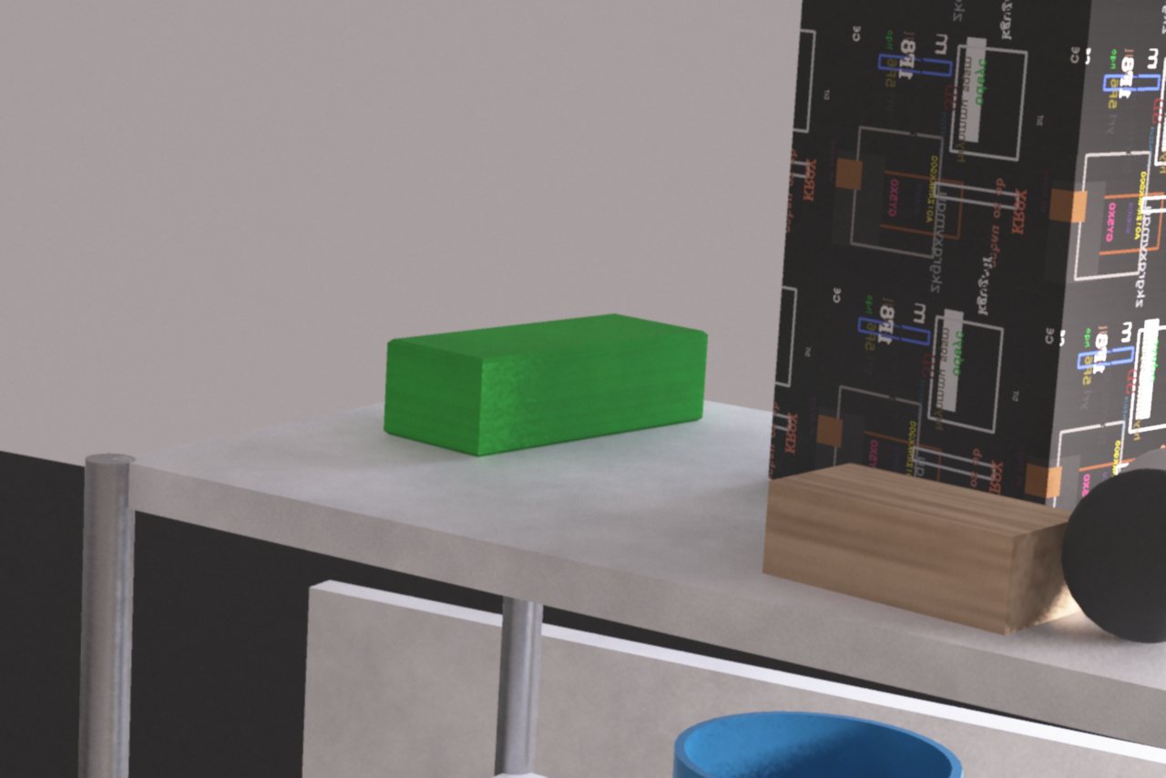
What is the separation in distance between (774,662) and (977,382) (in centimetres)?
455.4

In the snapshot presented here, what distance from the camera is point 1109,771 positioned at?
1.228 m

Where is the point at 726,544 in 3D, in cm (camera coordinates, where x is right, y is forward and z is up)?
(4.0, 71.7, -4.3)

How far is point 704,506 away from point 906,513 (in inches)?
4.54

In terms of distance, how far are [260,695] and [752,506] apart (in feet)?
13.680

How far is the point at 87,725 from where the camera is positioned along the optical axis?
787mm

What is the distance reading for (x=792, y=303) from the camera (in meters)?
0.788

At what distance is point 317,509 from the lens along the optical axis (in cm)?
73.6

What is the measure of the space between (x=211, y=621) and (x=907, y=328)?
4.663 metres

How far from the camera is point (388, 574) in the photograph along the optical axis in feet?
18.903

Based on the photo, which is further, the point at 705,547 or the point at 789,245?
the point at 789,245

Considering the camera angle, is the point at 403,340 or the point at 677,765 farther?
the point at 403,340

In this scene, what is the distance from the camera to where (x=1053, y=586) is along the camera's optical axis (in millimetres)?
655

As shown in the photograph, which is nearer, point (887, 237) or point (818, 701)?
point (887, 237)

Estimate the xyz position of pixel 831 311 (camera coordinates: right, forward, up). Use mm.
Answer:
(74, 777, 23)

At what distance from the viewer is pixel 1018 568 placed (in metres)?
0.640

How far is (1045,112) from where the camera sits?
0.715m
